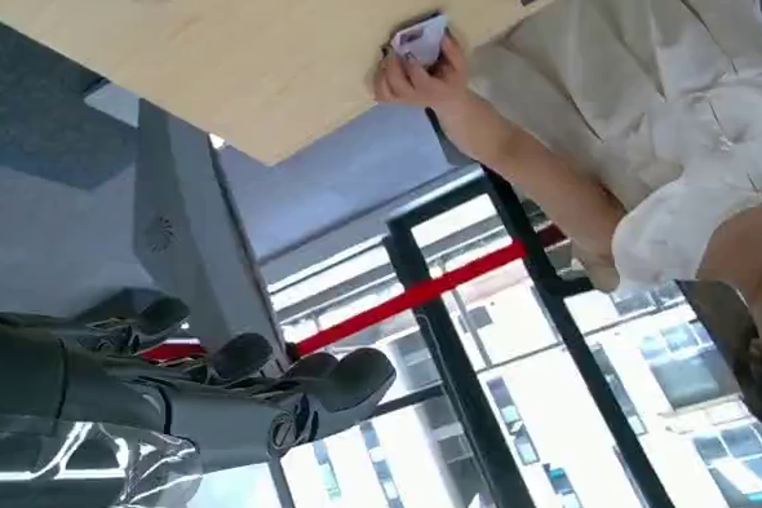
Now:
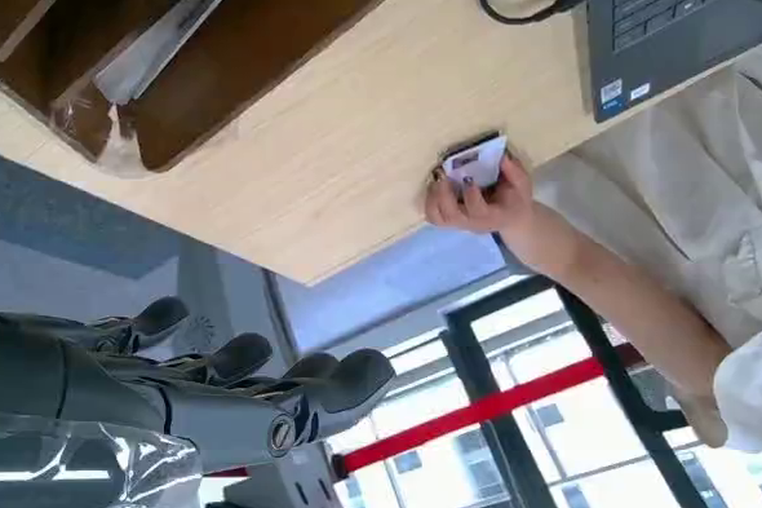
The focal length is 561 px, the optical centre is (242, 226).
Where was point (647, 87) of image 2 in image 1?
out of view
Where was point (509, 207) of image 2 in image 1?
[448, 80]
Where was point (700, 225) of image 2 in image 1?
[610, 107]
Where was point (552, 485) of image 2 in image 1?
[479, 372]
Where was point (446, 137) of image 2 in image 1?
[393, 18]
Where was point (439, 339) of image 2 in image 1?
[382, 245]
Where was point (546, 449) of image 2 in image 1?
[476, 343]
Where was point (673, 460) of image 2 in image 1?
[583, 347]
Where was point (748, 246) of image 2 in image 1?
[646, 123]
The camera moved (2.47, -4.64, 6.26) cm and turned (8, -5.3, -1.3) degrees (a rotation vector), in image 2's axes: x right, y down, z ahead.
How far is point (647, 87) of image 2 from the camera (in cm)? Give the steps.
In image 1: out of view, so can't triangulate
Depth ≈ 46.4 cm
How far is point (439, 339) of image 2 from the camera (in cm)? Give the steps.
In image 1: (382, 245)
Lens distortion: small
Without the rotation = (382, 245) rotated by (-8, 5.3, 1.3) degrees = (440, 330)
Shift in y = 330 − 339 = -9 px, too small to triangulate
Depth ≈ 370.9 cm
